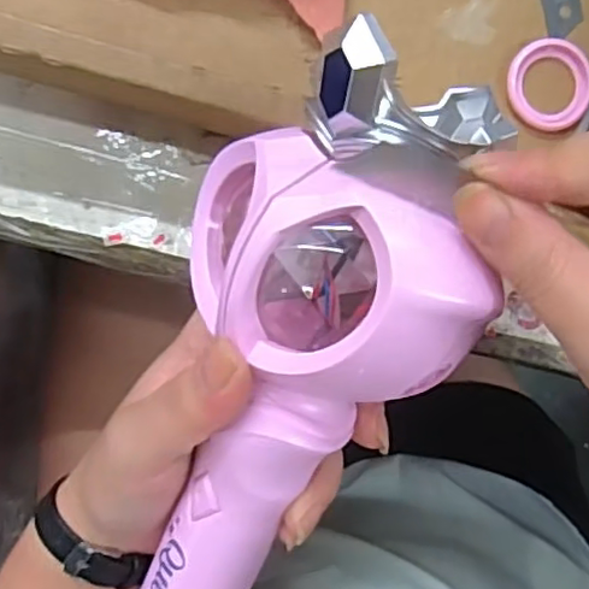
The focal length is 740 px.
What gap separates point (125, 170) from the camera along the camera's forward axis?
0.311m

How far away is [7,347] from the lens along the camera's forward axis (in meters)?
0.524

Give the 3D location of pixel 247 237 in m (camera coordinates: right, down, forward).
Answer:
(-0.012, -0.015, 0.204)

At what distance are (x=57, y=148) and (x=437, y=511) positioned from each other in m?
0.263

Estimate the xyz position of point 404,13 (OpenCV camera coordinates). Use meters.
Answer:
(0.047, -0.116, 0.305)

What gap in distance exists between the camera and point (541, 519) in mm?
416

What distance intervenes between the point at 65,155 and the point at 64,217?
24 millimetres

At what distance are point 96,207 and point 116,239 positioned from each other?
1.5 cm

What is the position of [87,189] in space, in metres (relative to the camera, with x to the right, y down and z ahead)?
(-0.081, -0.042, 0.310)

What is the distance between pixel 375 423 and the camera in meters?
0.253

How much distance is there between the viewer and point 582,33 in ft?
1.006

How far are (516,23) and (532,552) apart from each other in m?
0.269

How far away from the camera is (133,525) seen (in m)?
0.265

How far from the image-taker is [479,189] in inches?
7.26

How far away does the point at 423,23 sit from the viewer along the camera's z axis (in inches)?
12.02

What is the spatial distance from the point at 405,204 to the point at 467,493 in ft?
0.836

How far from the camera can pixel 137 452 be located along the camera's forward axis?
9.31 inches

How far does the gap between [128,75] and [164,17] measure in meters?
0.063
